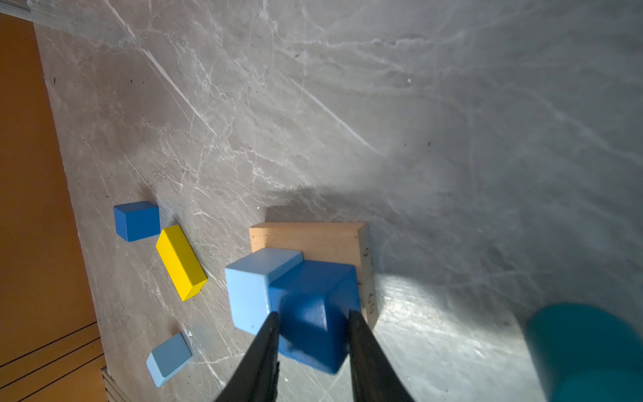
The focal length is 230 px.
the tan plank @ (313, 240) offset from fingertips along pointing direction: 3 cm.
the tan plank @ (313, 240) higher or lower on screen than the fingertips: Higher.
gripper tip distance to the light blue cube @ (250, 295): 3 cm.
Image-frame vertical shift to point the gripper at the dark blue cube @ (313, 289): Up.
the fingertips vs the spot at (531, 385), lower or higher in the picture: Higher.
